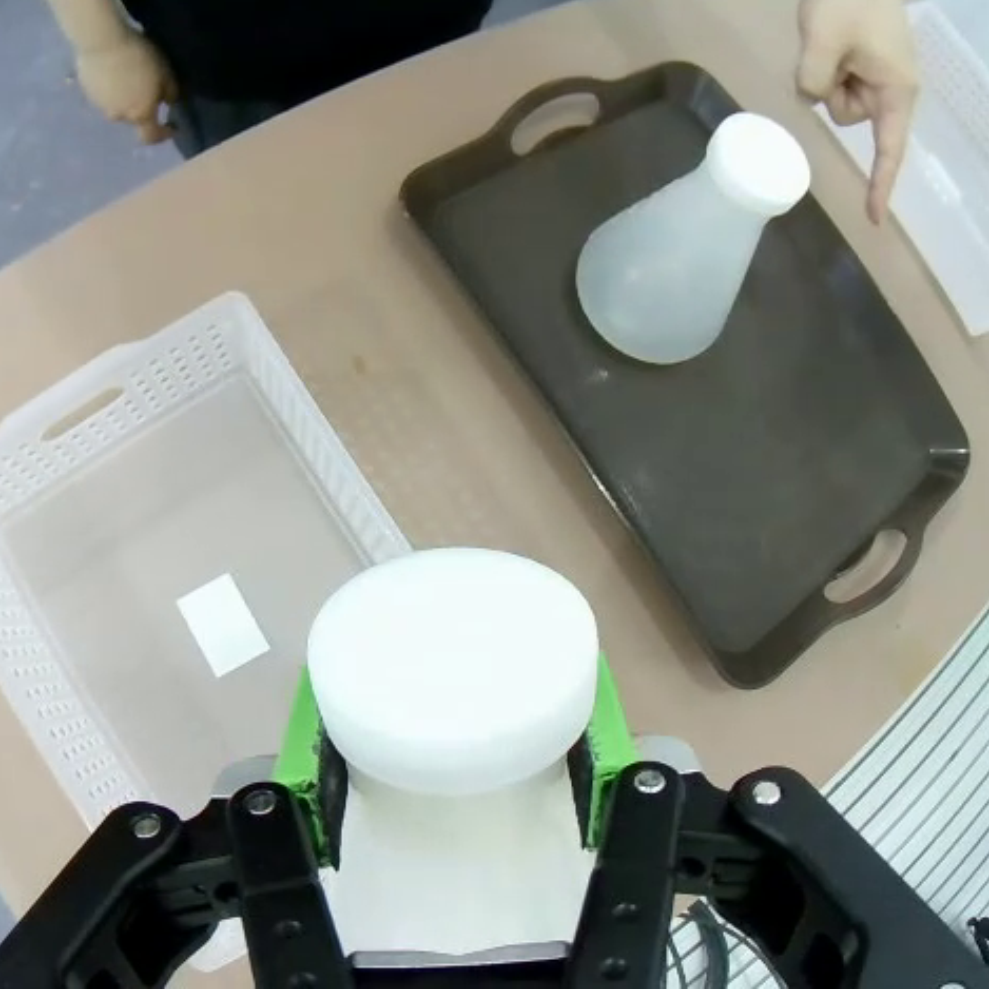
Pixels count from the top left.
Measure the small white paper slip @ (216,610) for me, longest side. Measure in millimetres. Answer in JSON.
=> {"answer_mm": 51}
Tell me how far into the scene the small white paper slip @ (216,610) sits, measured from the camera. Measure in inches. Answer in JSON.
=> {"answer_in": 17}
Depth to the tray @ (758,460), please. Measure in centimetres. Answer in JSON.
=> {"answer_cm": 48}
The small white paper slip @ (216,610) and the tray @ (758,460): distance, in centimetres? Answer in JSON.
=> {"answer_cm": 36}
